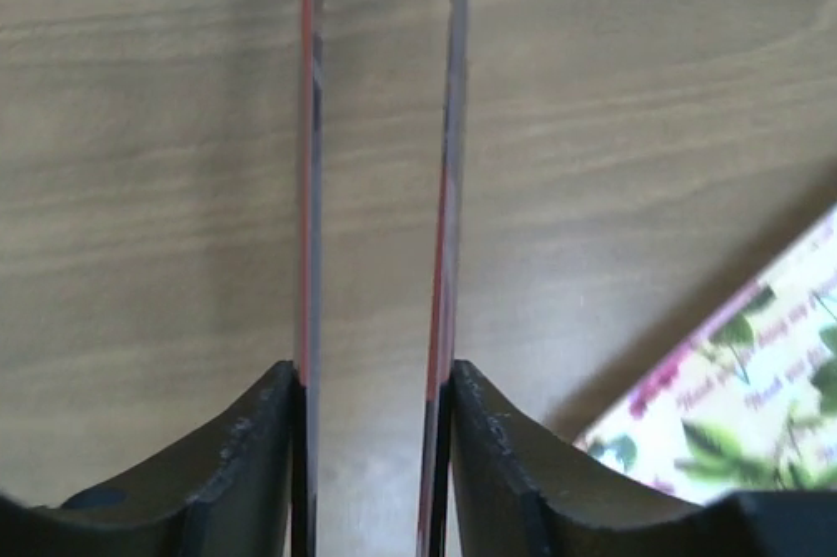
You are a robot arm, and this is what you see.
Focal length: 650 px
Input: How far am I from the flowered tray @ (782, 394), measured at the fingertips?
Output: 18.1 cm
